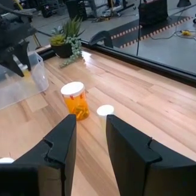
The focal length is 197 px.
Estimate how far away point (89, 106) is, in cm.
43.3
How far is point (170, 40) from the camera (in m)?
2.77
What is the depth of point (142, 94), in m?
0.42
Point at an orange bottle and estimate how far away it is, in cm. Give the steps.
Position in the image: (74, 101)
Edge pixels: (69, 82), (84, 119)
Size in the image = sqrt((84 - 69)**2 + (119 - 82)**2) = 40 px
Actual size ~ 7.9 cm
Depth = focal length * actual size / size in the image = 197 * 7.9 / 40 = 38.9 cm
